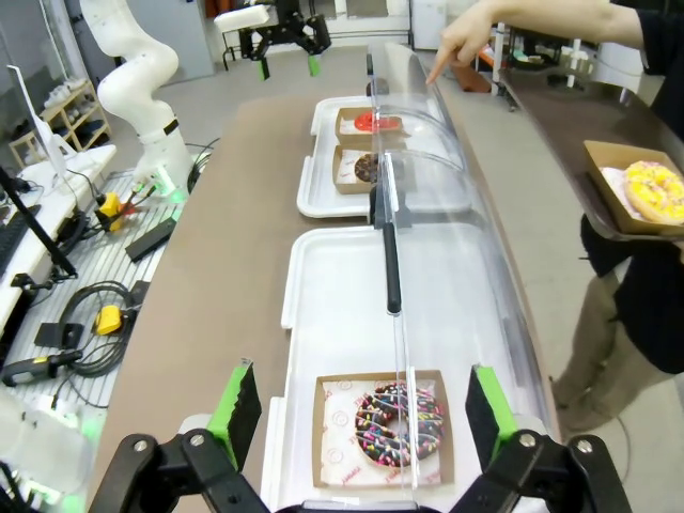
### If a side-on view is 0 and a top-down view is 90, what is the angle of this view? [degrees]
47

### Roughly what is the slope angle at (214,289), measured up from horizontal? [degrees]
0

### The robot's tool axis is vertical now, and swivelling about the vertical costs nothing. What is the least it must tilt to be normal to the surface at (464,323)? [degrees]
1

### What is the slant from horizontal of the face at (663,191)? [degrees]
8

